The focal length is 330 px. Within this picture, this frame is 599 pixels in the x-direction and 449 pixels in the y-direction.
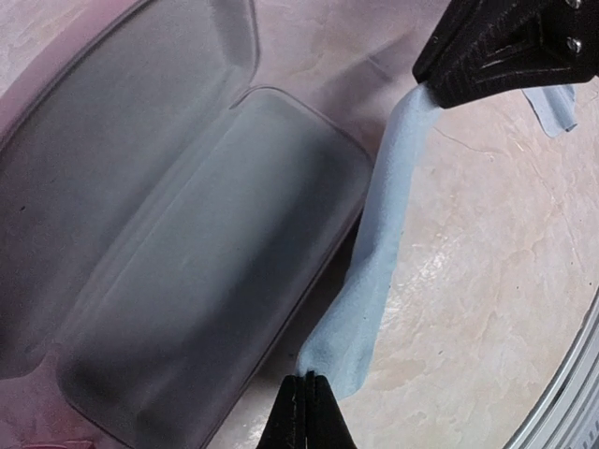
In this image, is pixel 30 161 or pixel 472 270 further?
pixel 472 270

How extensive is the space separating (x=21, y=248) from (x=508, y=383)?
24.5 cm

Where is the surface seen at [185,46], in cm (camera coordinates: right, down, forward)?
(-3.7, -5.8, 9.2)

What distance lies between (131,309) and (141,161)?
0.06 m

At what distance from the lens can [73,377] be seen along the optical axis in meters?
0.11

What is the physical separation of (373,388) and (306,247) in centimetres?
7.5

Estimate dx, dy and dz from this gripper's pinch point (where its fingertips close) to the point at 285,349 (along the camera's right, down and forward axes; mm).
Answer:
(-7, 2, 41)

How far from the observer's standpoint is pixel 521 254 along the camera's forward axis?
169 millimetres

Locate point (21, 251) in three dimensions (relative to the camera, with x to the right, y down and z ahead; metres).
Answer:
(-0.090, 0.008, 0.081)

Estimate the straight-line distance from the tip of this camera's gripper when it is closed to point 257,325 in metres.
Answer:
0.04

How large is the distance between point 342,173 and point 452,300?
0.281 feet

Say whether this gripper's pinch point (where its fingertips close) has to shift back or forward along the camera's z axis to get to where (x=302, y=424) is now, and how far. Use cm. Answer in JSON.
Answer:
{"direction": "back", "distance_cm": 2.3}

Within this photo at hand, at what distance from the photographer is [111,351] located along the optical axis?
0.386 feet

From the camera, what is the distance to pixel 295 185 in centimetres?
14.2

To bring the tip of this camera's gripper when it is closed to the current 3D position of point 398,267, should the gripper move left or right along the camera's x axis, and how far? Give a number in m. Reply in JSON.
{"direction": "right", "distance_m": 0.045}

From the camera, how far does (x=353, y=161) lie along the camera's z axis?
0.15 m

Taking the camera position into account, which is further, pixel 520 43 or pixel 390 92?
pixel 390 92

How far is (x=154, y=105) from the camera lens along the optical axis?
10.0cm

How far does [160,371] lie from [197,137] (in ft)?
0.33

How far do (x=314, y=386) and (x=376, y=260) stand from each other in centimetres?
4.5

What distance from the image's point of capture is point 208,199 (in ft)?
0.43

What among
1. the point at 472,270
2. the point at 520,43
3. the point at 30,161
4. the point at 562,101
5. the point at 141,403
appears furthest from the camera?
the point at 562,101

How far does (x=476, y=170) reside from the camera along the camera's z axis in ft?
0.55

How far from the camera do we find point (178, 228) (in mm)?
127

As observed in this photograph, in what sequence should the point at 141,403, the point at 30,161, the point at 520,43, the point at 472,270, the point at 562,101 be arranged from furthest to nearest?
the point at 562,101, the point at 472,270, the point at 141,403, the point at 520,43, the point at 30,161

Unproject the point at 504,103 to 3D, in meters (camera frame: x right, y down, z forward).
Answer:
(0.136, -0.082, 0.182)
